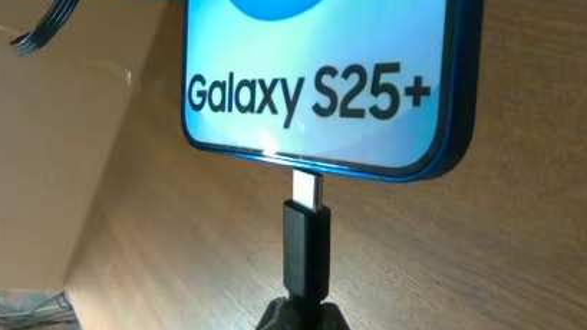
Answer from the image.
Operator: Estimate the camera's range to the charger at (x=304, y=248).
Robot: 9.4 cm
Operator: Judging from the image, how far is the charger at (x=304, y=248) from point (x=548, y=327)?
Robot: 23.7 cm
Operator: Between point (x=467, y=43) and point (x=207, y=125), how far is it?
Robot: 6.1 cm
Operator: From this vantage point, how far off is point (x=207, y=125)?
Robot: 10.8 cm
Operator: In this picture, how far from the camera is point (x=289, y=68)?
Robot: 8.8 cm
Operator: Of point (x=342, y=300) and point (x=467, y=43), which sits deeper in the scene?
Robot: point (x=342, y=300)
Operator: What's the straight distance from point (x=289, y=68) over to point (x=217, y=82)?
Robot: 2.3 cm
